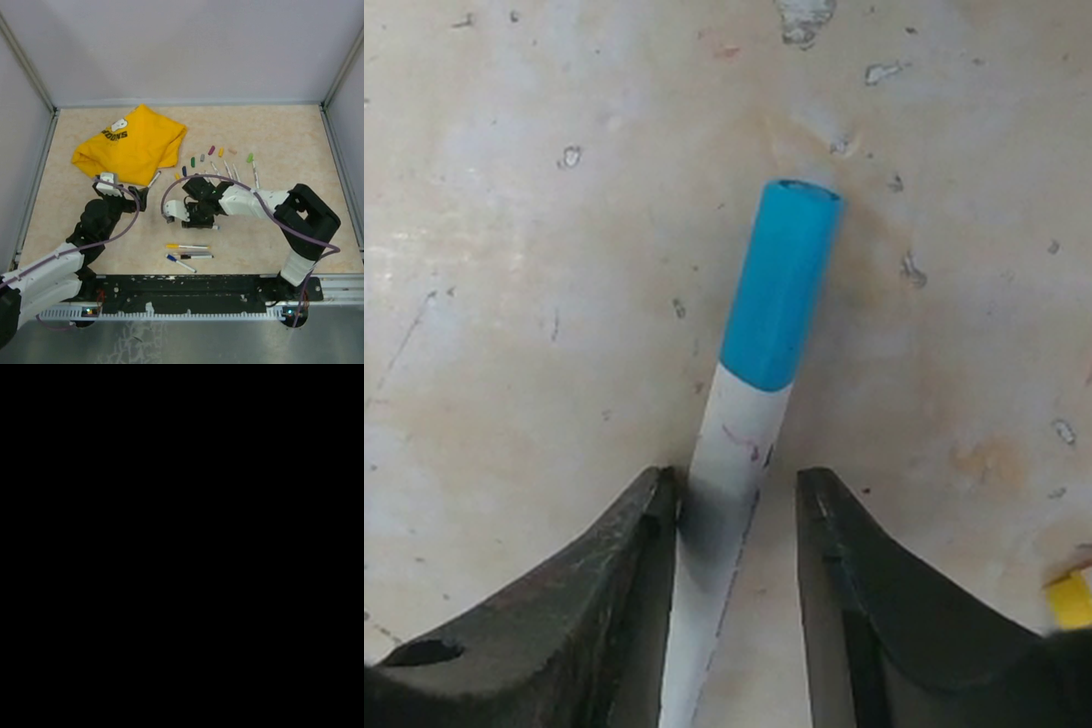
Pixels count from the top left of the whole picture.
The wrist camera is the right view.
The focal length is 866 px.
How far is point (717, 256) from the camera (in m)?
0.135
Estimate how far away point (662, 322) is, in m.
0.139
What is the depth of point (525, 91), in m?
0.122
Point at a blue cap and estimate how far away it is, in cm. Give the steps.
Pixel: (782, 283)
Edge pixels: (751, 385), (806, 184)
Apparent size = sqrt((806 - 751)^2 + (385 - 184)^2) = 208 px
Actual size: about 3.2 cm
Distance = focal length * actual size / apparent size = 866 * 3.2 / 208 = 13.3 cm
